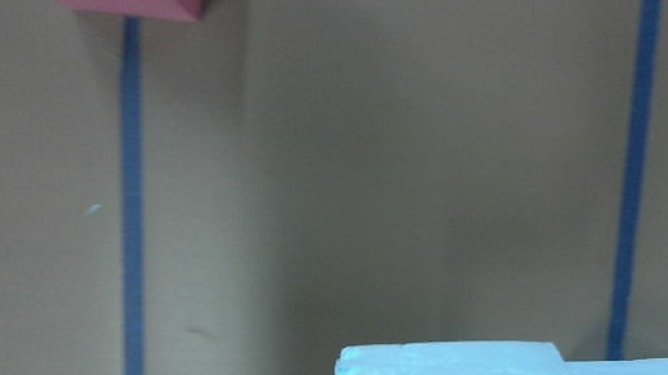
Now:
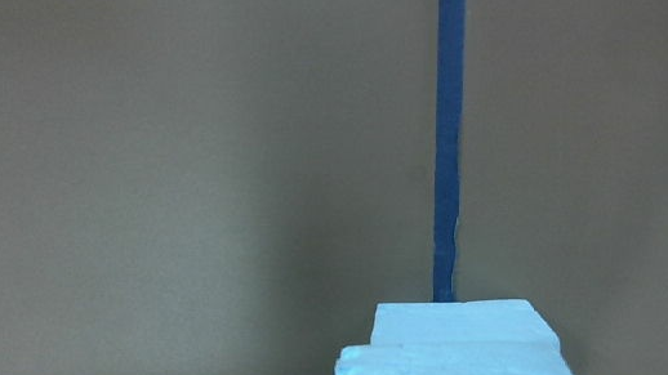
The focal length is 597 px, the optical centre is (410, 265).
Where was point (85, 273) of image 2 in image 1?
[228, 336]
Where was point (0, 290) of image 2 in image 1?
[151, 351]
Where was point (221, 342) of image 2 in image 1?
out of view
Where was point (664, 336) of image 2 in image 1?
out of view
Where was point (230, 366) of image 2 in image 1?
out of view
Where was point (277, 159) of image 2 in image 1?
[395, 244]
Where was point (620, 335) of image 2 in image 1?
out of view
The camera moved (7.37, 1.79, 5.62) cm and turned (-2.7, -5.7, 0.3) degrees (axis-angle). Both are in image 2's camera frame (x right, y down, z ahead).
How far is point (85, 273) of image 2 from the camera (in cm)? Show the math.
Match in image 1: (228, 336)
Lens distortion: small
With the camera's turn undone = (228, 336) rotated by (2.7, 5.7, -0.3) degrees = (292, 307)
Shift in x = 292 − 85 = 207 px
Pixels from centre = 292 − 410 = -118 px
Depth = (focal length × move right − pixels from centre × move ahead) ÷ shift = (597 × 7.37 − (-118) × 5.62) ÷ 207 = (4399.89 − (-663.16)) ÷ 207 = 5063.05 ÷ 207 = 24.5 cm
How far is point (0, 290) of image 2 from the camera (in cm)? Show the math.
Match in image 1: (151, 351)
Lens distortion: small
With the camera's turn undone = (151, 351) rotated by (2.7, 5.7, -0.3) degrees = (220, 321)
Shift in x = 220 − 0 = 220 px
Pixels from centre = 220 − 410 = -190 px
Depth = (focal length × move right − pixels from centre × move ahead) ÷ shift = (597 × 7.37 − (-190) × 5.62) ÷ 220 = (4399.89 − (-1067.8)) ÷ 220 = 5467.69 ÷ 220 = 24.9 cm
